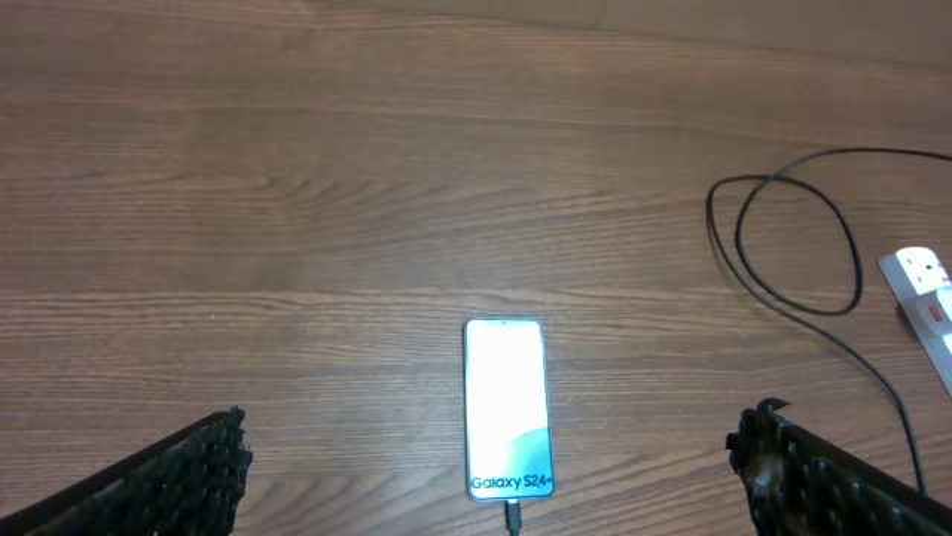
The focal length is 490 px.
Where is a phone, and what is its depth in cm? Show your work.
Location: (510, 463)
Edge pixels: (506, 319), (511, 499)
Size in pixels = sqrt((511 - 506)**2 + (499 - 319)**2) = 180 px
Physical size ~ 15.7 cm
Distance from the camera = focal length * physical size / size in pixels = 490 * 15.7 / 180 = 42.7 cm
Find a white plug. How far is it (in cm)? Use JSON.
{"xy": [914, 270], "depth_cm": 56.1}
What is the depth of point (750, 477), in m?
0.090
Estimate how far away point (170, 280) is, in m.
0.430
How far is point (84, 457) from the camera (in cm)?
37.0
